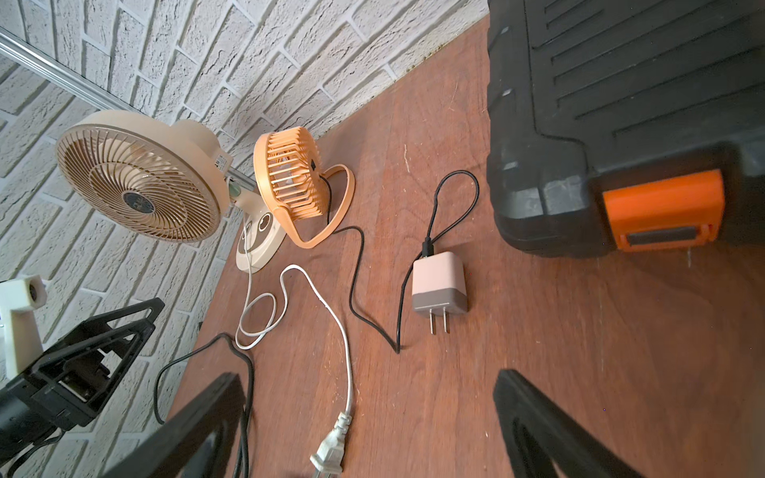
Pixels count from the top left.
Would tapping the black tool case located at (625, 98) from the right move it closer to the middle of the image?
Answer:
Yes
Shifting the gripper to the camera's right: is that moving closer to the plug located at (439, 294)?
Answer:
Yes
